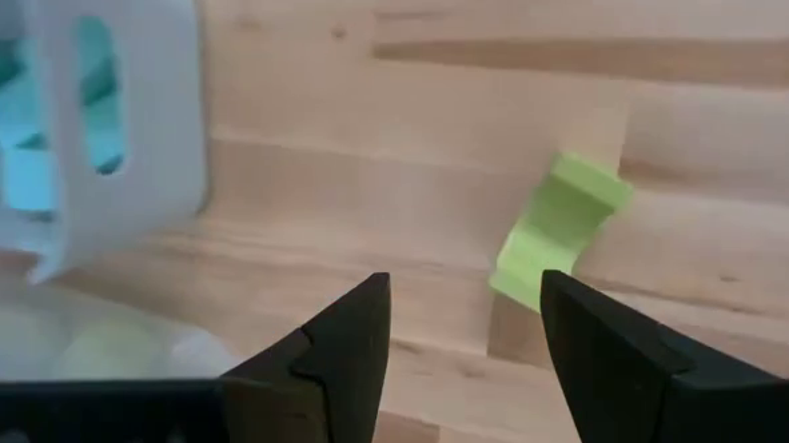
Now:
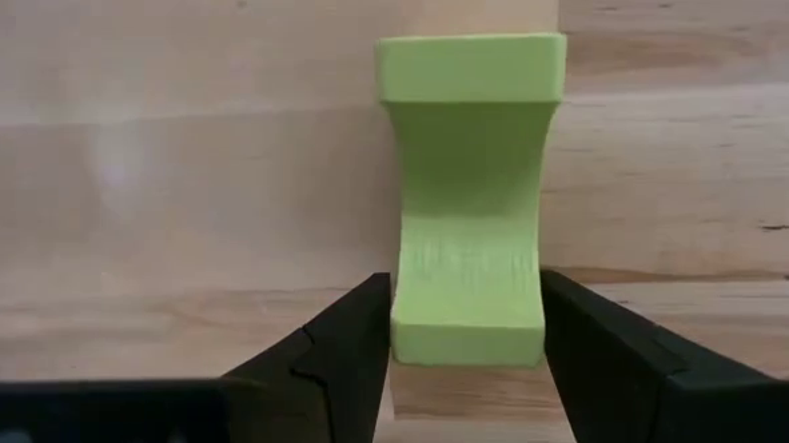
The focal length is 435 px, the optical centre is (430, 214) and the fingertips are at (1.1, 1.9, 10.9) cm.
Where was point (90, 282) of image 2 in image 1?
[334, 238]
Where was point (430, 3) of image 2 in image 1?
[567, 132]
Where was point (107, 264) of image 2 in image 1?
[348, 230]
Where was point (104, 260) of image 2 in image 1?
[347, 228]
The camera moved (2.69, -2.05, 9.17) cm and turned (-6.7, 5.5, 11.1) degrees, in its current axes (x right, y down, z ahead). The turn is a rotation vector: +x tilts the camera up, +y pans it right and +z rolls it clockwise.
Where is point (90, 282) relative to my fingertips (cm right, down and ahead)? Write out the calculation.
In image 1: (334, 238)
Lens distortion: small
Without the rotation = (334, 238) rotated by (6.7, -5.5, -11.1) degrees = (291, 210)
Shift in x = 291 - 90 = 201 px
Pixels from centre = 291 - 430 = -139 px
Depth = (focal length × move right - pixels from centre × move ahead) / shift = (435 × 2.69 - (-139) × 9.17) / 201 = (1170.15 - (-1274.63)) / 201 = 2444.78 / 201 = 12.2 cm
Right of the camera = (x - centre x) × depth / focal length = (90 - 430) × 12.2 / 435 = -9.5 cm
Down from the camera = (y - centre y) × depth / focal length = (282 - 214) × 12.2 / 435 = 1.9 cm
Offset = (right, down, depth) - fingertips = (-9.5, 1.9, 12.2) - (1.1, 1.9, 10.9) = (-10.6, 0.0, 1.3) cm
Between the fingers? no
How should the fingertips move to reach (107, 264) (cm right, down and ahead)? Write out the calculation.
In image 1: (348, 230)
Lens distortion: small
Without the rotation = (348, 230) rotated by (6.7, -5.5, -11.1) degrees = (304, 199)
Shift in x = 304 - 107 = 197 px
Pixels from centre = 304 - 430 = -126 px
Depth = (focal length × move right - pixels from centre × move ahead) / shift = (435 × 2.69 - (-126) × 9.17) / 197 = (1170.15 - (-1155.42)) / 197 = 2325.57 / 197 = 11.8 cm
Right of the camera = (x - centre x) × depth / focal length = (107 - 430) × 11.8 / 435 = -8.8 cm
Down from the camera = (y - centre y) × depth / focal length = (264 - 214) × 11.8 / 435 = 1.4 cm
Offset = (right, down, depth) - fingertips = (-8.8, 1.4, 11.8) - (1.1, 1.9, 10.9) = (-9.9, -0.5, 0.9) cm
Between the fingers? no
